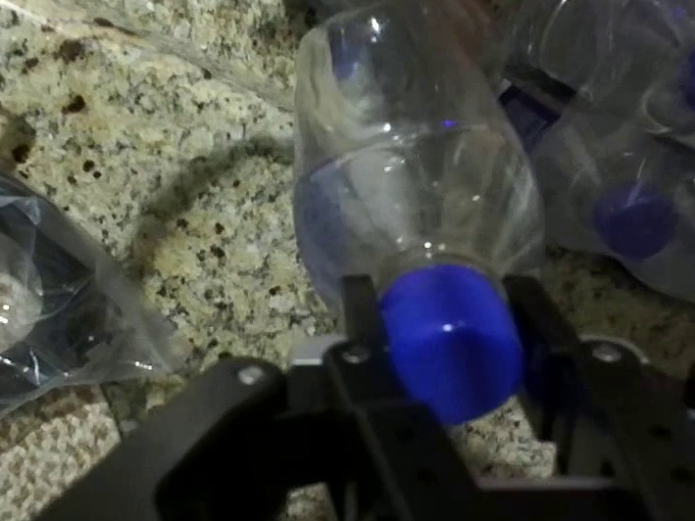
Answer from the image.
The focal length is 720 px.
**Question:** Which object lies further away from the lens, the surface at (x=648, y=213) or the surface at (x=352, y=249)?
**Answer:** surface at (x=648, y=213)

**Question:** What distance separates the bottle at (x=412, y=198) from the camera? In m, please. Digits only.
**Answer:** 0.171

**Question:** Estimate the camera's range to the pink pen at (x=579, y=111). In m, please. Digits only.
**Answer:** No pink pen in this image

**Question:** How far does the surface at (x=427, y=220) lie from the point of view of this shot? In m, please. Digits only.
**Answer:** 0.168

